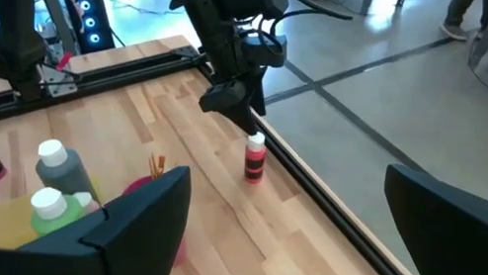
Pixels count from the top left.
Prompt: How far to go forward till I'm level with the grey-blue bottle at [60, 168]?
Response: 25.3 cm from the fingertips.

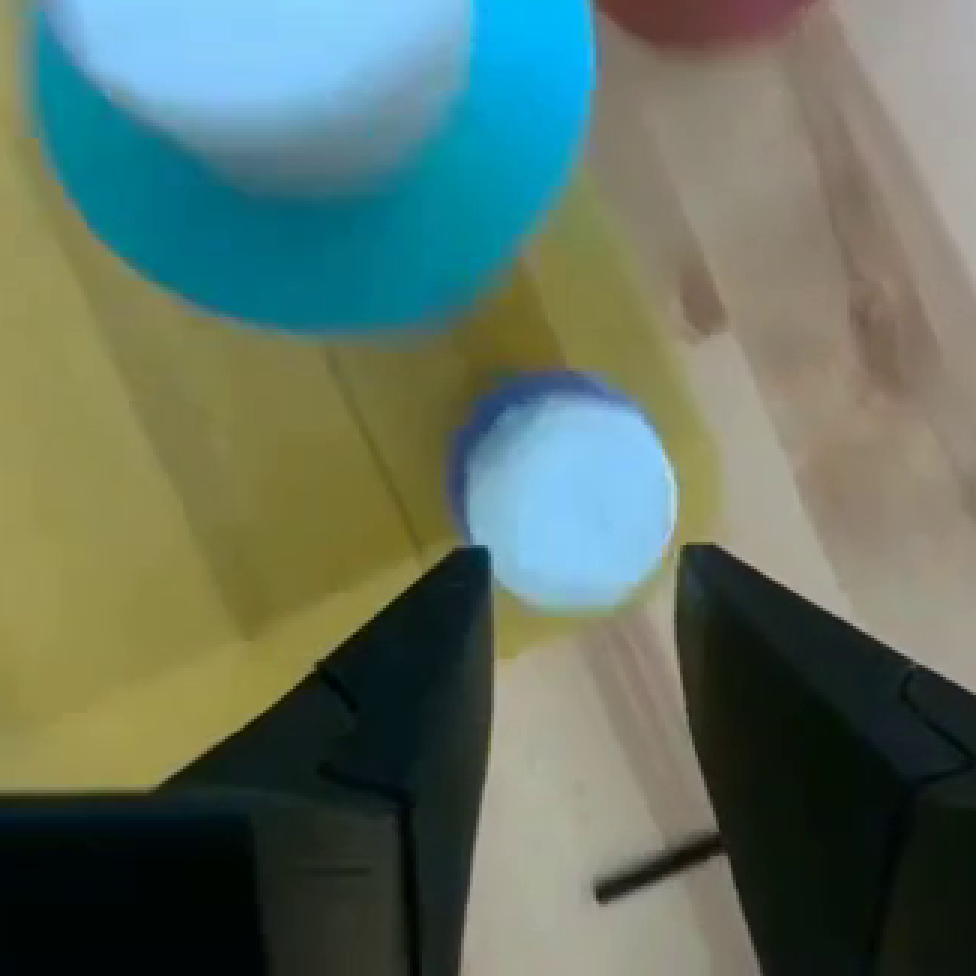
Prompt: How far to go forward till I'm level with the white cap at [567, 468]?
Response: 1.6 cm from the fingertips.

